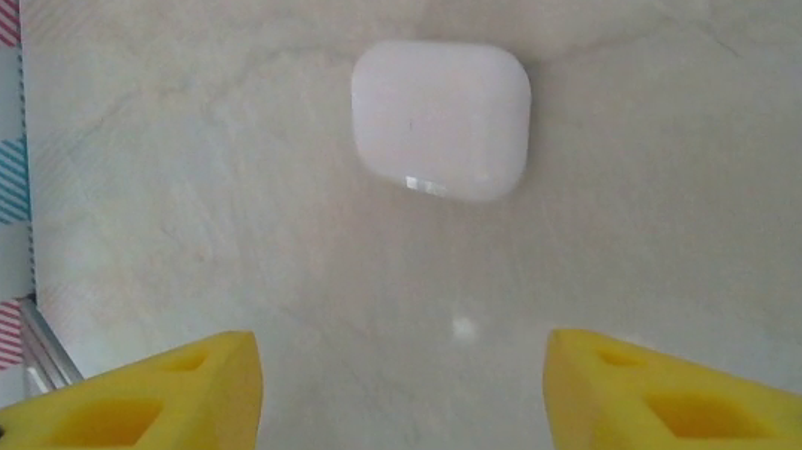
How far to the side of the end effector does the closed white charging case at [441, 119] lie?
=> 1.2 cm to the right
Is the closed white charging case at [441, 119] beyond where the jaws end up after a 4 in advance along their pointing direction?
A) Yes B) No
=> B
